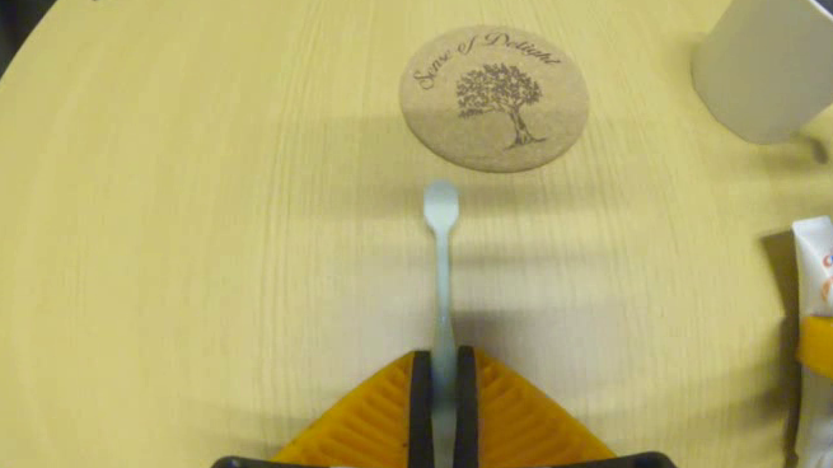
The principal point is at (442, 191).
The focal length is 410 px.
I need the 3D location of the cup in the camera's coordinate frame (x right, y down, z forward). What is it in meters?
[0.160, -0.062, 0.160]

